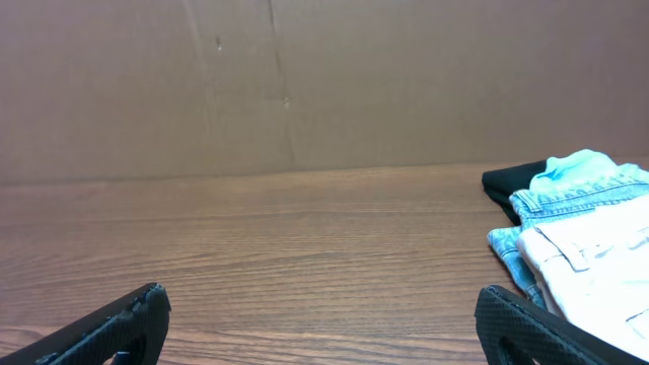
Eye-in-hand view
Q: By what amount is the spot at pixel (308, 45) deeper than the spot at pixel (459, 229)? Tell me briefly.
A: By about 12.9 cm.
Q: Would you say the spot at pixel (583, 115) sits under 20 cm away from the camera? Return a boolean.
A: False
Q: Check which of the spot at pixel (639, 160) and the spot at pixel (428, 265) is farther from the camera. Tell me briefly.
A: The spot at pixel (639, 160) is the more distant one.
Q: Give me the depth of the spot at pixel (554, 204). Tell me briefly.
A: It's about 36.7 cm away.
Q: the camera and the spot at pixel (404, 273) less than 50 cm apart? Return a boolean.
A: True
